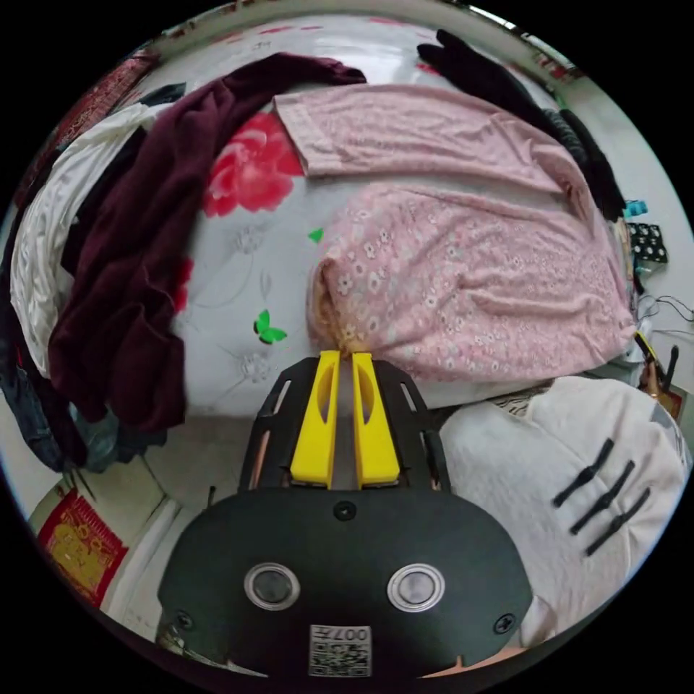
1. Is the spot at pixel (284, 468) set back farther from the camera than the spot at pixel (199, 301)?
No
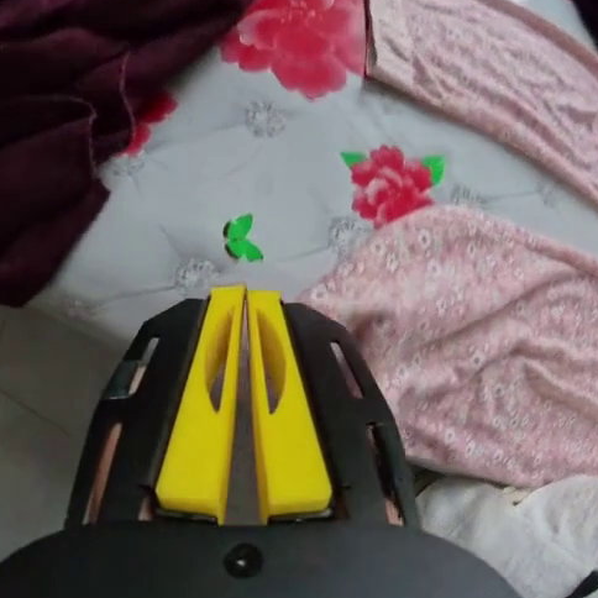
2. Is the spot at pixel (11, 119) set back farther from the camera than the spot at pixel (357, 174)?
No
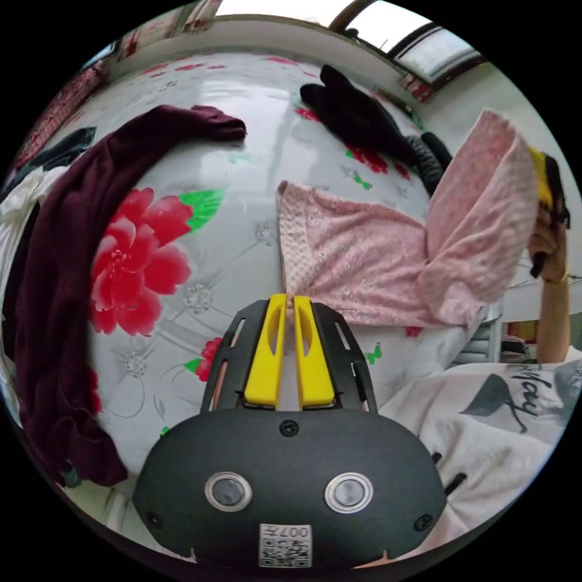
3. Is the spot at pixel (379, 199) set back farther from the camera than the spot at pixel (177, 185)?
Yes
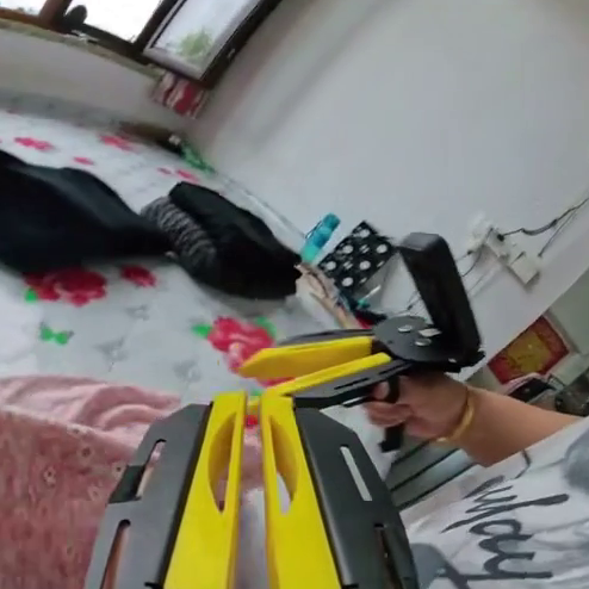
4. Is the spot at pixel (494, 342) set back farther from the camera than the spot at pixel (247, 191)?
No
